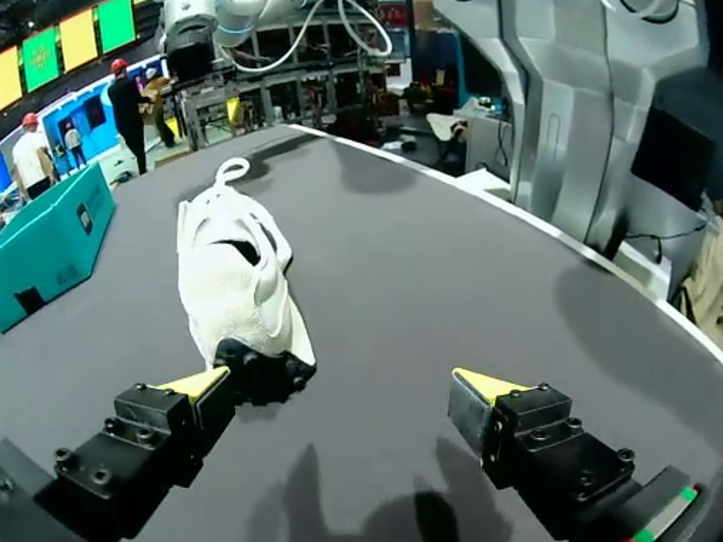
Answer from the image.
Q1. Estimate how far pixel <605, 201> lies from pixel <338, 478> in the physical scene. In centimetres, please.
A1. 74.2 cm

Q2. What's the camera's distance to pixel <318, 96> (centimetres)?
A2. 241.7 cm

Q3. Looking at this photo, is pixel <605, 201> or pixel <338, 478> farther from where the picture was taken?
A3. Pixel <605, 201>

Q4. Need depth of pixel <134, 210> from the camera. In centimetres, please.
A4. 54.3 cm

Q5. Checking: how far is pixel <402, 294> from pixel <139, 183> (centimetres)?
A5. 87.6 cm

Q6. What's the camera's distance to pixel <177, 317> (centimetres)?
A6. 28.3 cm

